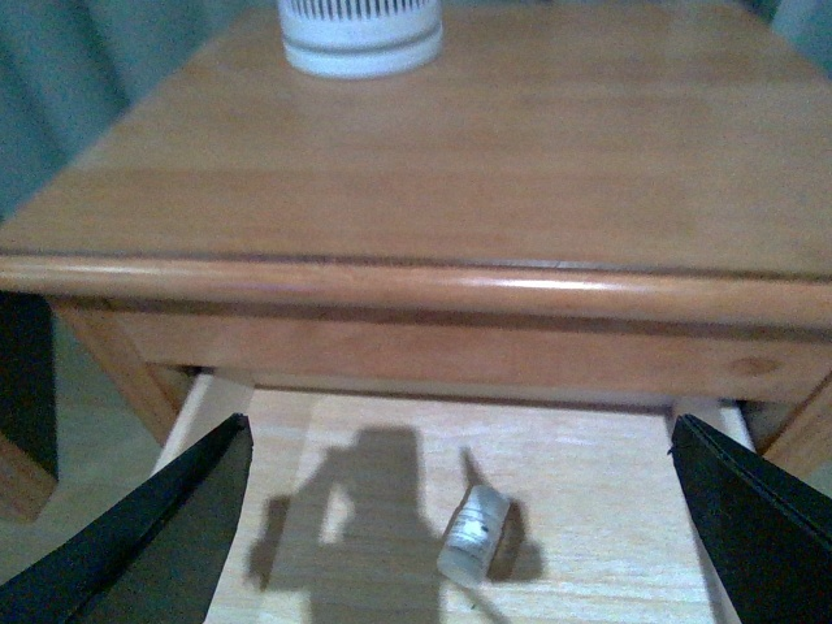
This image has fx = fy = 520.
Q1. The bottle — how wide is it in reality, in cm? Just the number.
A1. 3.2

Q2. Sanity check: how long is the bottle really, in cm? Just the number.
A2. 6.1

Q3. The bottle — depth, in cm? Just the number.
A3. 31.3

